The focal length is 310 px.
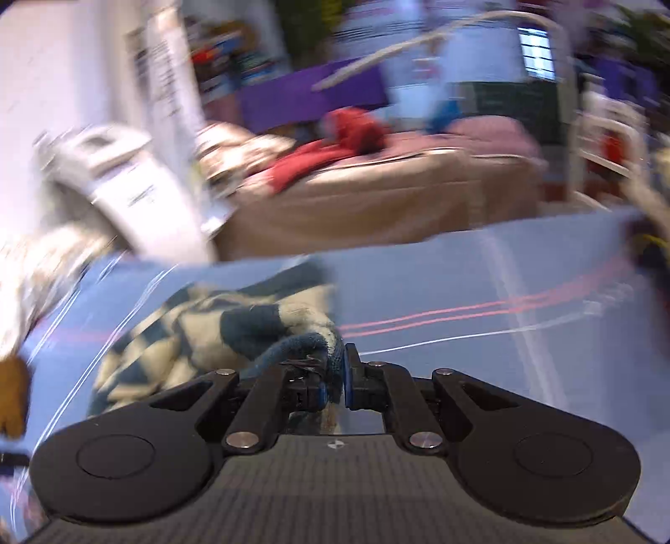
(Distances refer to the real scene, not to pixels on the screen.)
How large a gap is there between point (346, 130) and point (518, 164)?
2.188 feet

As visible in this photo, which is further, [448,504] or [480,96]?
[480,96]

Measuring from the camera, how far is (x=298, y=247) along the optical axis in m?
1.234

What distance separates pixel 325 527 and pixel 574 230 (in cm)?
47.6

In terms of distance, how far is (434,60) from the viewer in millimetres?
2698

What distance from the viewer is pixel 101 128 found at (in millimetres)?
876

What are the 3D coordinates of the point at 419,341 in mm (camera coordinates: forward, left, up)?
(317, -83, -70)

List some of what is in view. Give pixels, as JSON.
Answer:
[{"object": "checkered sweater", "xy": [196, 330]}]

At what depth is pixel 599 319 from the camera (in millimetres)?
239

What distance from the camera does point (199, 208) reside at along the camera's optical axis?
3.776 ft

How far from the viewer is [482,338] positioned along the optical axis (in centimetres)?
29.4

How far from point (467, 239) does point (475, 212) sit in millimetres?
664

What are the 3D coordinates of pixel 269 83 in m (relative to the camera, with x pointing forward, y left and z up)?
(1.752, 0.469, 1.264)

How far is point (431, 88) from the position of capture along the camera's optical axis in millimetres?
2410

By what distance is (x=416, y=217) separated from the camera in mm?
1088

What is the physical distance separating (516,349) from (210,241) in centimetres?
120.4

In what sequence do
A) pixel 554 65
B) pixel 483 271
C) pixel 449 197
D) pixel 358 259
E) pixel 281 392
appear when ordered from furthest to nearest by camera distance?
pixel 554 65
pixel 449 197
pixel 358 259
pixel 483 271
pixel 281 392

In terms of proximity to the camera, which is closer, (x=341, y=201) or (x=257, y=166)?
(x=341, y=201)
